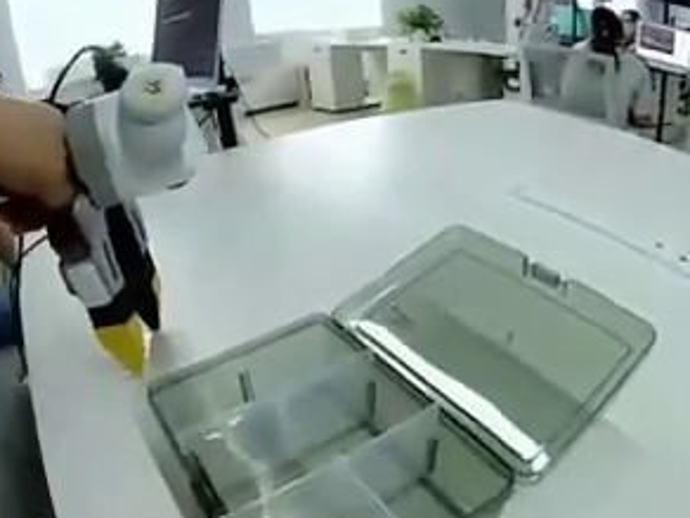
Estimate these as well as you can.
In this image, the depth of the spot at pixel [606, 76] is roughly 177.6 cm.
As far as I can tell, the spot at pixel [150, 509] is 22.9 cm from the camera.
The camera's distance to the spot at pixel [121, 344] comes out to 30.5 cm.
The spot at pixel [513, 178] sits deeper in the scene than the spot at pixel [202, 266], by 20.7 cm.
Between the spot at pixel [150, 509] and the spot at pixel [459, 270], the distance is 24.1 cm.
Relative to the camera, the spot at pixel [223, 119] sits at a depth of 104.9 cm.
Taking depth into account, the spot at pixel [223, 119] and the spot at pixel [606, 76] are 160.3 cm apart.
